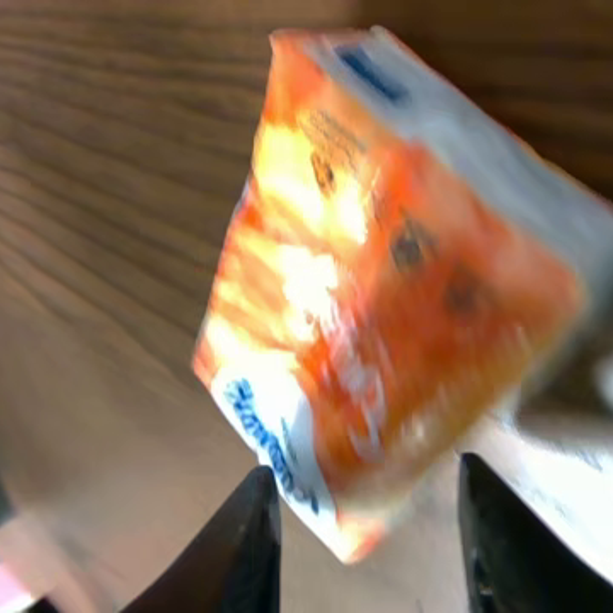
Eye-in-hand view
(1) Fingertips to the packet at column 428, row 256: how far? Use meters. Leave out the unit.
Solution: 0.050
